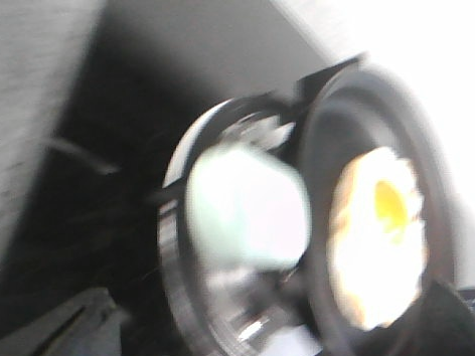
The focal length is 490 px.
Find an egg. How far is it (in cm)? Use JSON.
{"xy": [377, 248], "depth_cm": 27.7}
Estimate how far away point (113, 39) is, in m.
0.25
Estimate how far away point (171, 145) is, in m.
0.27
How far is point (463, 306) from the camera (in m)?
0.09
